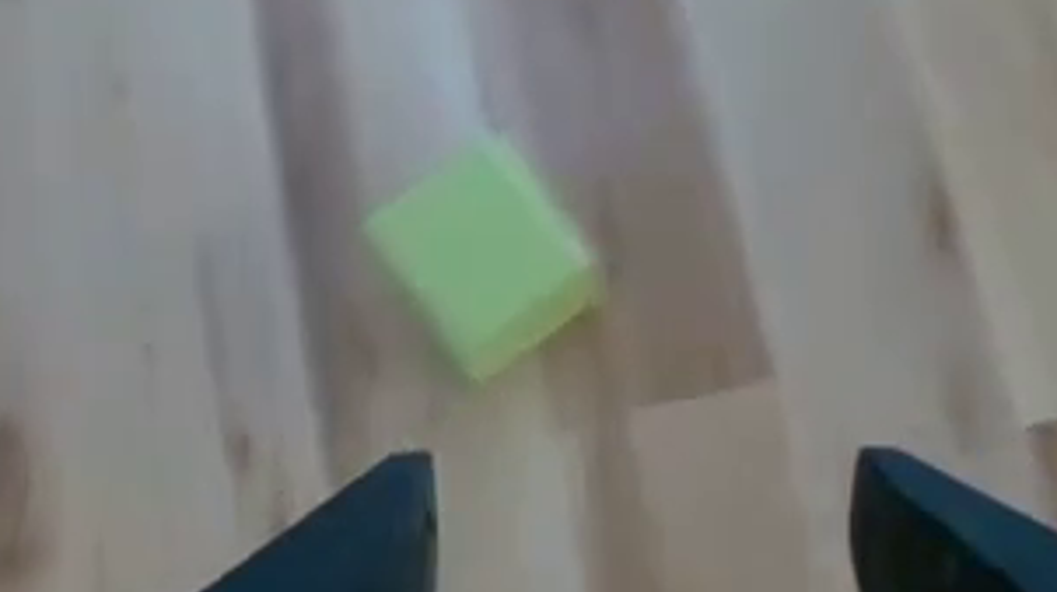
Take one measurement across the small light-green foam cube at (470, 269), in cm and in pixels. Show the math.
Real size ≈ 3.0 cm
Opposite edges: (419, 306), (558, 206)
Apparent size = √((558 − 419)² + (306 − 206)²) = 171 px
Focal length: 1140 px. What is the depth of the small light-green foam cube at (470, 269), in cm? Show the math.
Distance = focal length × real size / apparent size = 1140 × 3.0 / 171 = 20.0 cm
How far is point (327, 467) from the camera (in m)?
0.22
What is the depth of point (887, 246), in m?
0.23
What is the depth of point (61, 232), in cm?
23.2
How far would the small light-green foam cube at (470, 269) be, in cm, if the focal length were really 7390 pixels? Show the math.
Distance = focal length × real size / apparent size = 7390 × 3.0 / 171 = 129.6 cm
